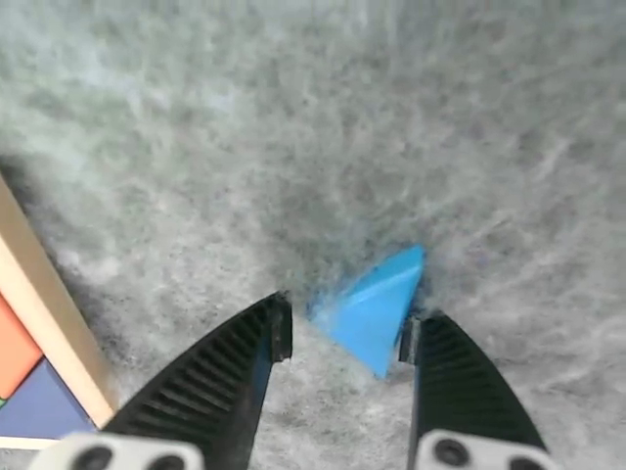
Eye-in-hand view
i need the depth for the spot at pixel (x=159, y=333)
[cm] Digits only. 12.5
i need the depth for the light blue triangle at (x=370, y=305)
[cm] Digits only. 10.8
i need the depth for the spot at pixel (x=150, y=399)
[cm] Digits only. 8.4
